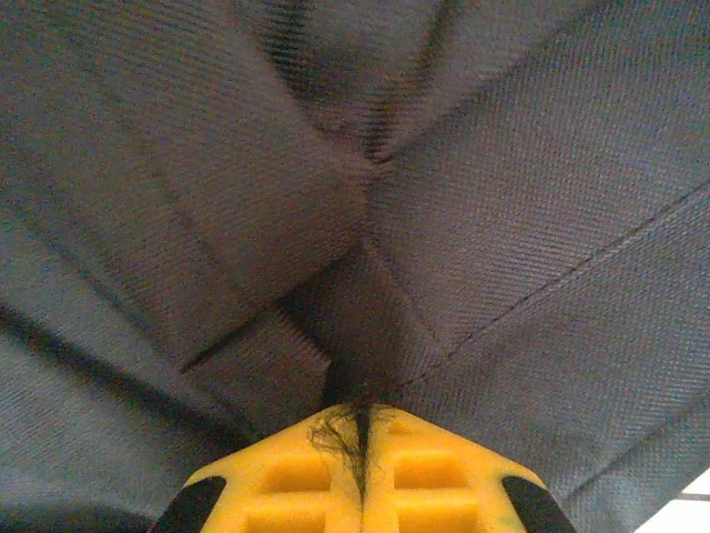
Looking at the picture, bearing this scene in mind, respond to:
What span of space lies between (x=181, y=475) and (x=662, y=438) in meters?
0.12

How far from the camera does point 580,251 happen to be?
0.09 meters

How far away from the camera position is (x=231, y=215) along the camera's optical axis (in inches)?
3.27

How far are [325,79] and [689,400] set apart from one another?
109mm

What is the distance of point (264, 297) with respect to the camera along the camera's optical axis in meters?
0.09

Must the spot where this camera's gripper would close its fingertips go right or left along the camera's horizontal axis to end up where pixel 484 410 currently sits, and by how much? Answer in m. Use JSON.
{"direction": "right", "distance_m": 0.029}

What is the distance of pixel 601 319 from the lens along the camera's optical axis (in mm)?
99

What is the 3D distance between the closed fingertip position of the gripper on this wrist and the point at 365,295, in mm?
28

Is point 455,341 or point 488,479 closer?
point 488,479

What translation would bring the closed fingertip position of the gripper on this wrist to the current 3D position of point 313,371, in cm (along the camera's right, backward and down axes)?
(-1.0, -0.5, -1.1)

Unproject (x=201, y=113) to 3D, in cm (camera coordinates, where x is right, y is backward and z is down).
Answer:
(-2.7, -7.7, -2.8)

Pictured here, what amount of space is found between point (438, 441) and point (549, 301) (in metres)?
0.04

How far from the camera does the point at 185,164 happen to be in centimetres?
7.9

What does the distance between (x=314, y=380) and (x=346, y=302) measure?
19 millimetres

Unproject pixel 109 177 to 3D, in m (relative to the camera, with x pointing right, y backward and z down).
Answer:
(-0.045, -0.081, -0.017)

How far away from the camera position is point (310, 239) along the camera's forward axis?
89 millimetres

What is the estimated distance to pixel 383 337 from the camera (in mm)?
97

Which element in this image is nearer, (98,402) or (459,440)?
(459,440)

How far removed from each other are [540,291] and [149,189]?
81 mm

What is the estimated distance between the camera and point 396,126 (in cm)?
8.4

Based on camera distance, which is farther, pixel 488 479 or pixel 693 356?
pixel 693 356

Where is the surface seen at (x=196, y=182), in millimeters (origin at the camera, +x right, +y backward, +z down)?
(-29, -80, -16)

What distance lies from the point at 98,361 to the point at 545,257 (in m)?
0.10

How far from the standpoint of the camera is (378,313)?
9.6 cm
